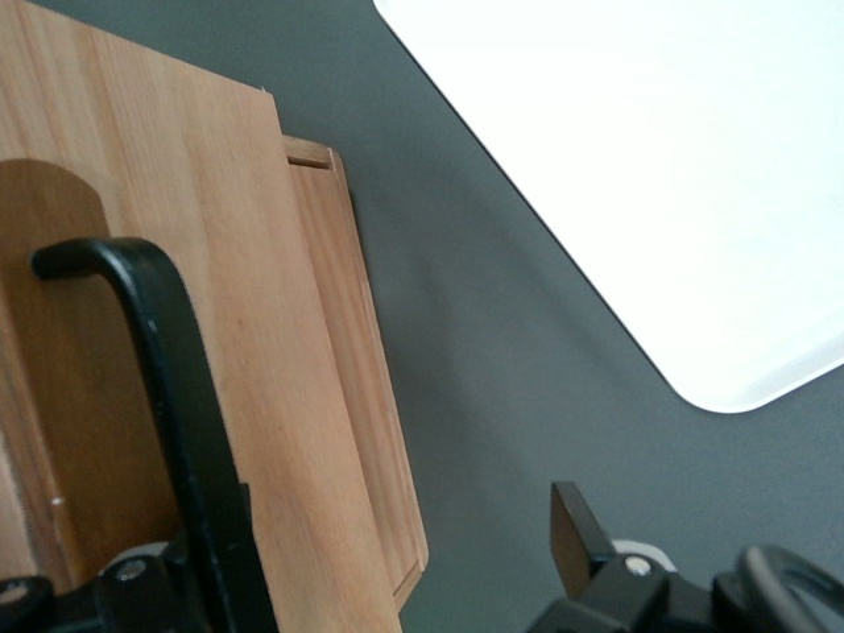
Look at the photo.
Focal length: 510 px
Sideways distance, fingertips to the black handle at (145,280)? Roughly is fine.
The left/right gap between the gripper fingers and the black handle at (145,280) measures 52 millimetres to the left.
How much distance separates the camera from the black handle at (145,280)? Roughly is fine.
From where the picture was taken, the black handle at (145,280) is about 110 millimetres away.
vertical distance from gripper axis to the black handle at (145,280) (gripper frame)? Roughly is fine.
Aligning the fingers with the black handle at (145,280), as seen in the wrist camera, takes a vertical move of 67 millimetres up.
